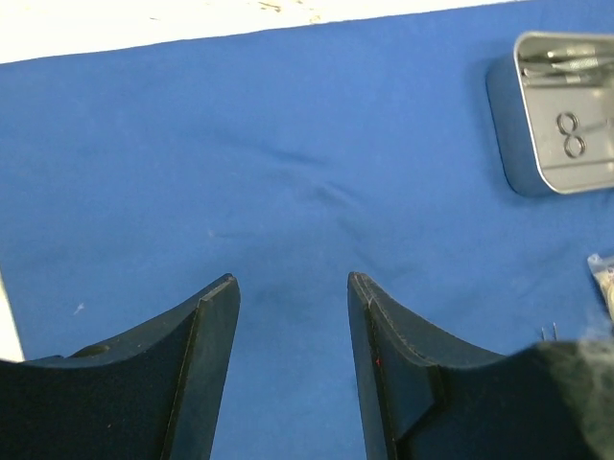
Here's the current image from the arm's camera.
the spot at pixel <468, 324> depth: 34.4 centimeters
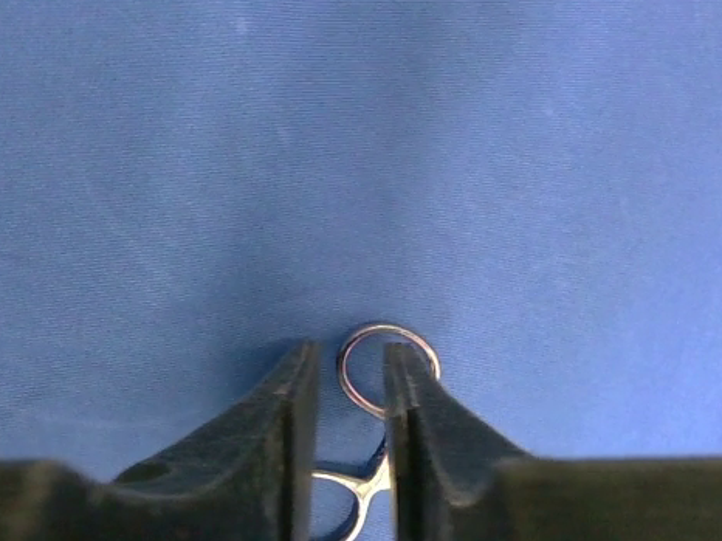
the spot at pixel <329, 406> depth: 15.8 centimeters
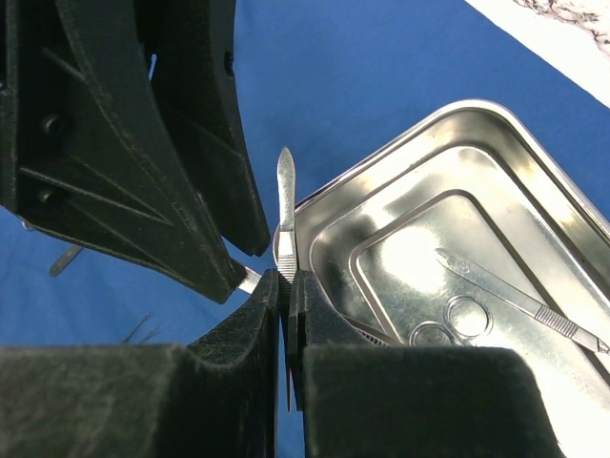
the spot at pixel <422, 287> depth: 24.3 centimeters
